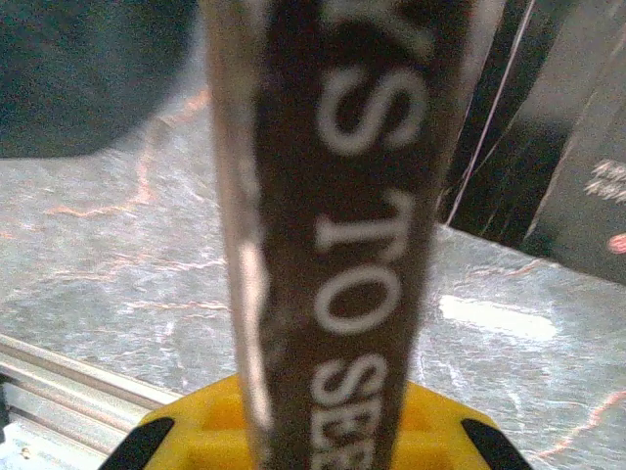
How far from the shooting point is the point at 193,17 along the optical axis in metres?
0.171

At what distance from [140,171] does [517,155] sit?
188 millimetres

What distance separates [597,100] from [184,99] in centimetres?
17.3

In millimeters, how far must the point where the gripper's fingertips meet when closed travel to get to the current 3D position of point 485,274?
96

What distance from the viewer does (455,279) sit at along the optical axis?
0.532 feet

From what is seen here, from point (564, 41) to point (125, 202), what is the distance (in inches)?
8.68

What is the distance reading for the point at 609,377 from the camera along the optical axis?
5.85 inches

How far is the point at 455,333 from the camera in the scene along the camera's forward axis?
16.8 centimetres

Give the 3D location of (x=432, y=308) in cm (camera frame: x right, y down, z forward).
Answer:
(5.1, 3.4, 16.9)

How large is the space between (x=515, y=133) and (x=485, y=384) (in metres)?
0.108

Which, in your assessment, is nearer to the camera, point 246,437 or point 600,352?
point 246,437

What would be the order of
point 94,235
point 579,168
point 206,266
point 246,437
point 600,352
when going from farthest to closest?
point 94,235, point 206,266, point 600,352, point 579,168, point 246,437

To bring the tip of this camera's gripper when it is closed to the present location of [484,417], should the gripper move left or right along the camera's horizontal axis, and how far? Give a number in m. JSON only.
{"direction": "right", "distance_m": 0.028}

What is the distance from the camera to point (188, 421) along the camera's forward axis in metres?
0.063

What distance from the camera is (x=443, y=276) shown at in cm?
16.4

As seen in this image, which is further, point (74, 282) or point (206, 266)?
point (74, 282)

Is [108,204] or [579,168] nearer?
[579,168]

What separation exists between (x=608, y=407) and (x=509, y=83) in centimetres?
13.3

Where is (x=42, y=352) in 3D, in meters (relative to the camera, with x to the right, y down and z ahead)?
(-0.211, 0.093, 0.291)

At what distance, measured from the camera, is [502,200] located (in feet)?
0.442

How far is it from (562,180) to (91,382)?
1.033 feet

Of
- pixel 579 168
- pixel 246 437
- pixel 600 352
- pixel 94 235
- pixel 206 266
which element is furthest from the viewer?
pixel 94 235

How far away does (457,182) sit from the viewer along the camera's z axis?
0.140 meters

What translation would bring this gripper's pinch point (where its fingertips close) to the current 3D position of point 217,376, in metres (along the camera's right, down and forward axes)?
(-0.060, 0.051, 0.134)

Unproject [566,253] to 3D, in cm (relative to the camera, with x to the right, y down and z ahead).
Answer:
(8.6, 0.7, 13.0)

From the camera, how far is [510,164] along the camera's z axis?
5.17 inches

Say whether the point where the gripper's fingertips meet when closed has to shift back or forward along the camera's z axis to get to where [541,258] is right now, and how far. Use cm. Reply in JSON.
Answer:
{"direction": "forward", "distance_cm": 4.0}
